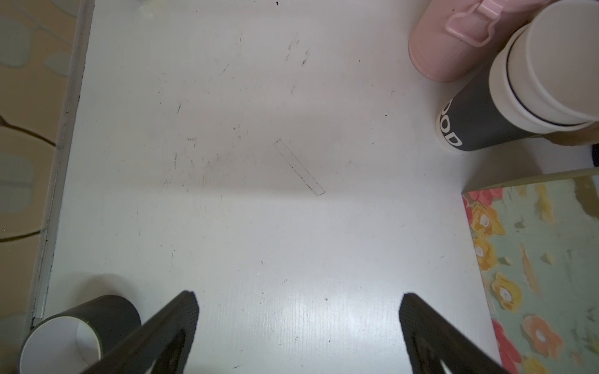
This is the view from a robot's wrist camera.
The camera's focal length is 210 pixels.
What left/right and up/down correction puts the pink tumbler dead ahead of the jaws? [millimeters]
168 to the right / 126 up

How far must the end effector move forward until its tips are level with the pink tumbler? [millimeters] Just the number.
196

